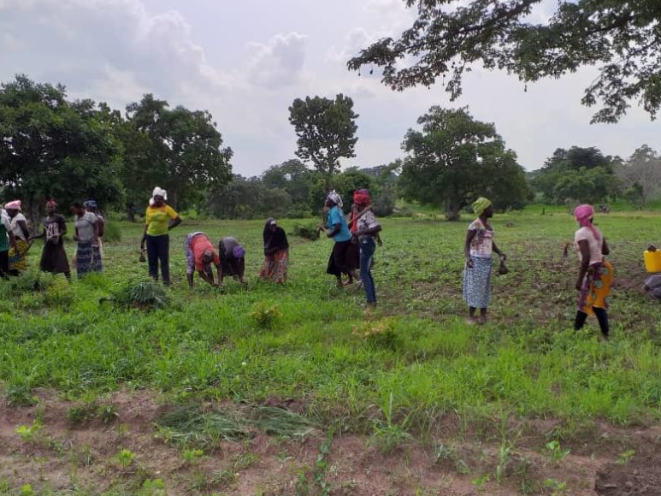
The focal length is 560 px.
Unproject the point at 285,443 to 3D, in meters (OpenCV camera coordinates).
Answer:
(-0.29, 1.26, 3.56)

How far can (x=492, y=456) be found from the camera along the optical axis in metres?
3.34

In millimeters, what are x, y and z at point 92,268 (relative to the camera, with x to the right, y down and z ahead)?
(-3849, 344, 9111)

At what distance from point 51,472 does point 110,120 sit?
3218 cm

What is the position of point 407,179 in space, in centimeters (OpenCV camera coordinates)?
(461, -410, 3378)

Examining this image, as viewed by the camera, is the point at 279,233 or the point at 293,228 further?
the point at 293,228

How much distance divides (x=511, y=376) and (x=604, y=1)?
5.67 meters

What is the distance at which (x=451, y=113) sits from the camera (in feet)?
111

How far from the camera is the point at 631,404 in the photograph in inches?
157

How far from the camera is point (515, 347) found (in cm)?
543

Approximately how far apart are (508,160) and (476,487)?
32.1m

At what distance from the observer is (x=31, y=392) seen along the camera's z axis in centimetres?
438

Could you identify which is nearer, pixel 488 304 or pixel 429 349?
pixel 429 349

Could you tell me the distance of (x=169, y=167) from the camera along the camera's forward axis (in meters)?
33.9

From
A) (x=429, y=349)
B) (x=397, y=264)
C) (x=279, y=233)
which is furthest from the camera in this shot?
(x=397, y=264)

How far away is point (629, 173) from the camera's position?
5211 centimetres

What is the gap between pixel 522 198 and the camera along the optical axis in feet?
113

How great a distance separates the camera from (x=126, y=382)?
459cm

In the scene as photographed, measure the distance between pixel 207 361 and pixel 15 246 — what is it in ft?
17.6

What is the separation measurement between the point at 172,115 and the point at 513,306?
30.9 m

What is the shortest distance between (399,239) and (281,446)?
16577 mm

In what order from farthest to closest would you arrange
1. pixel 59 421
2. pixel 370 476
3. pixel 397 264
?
1. pixel 397 264
2. pixel 59 421
3. pixel 370 476

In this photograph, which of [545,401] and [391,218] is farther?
[391,218]
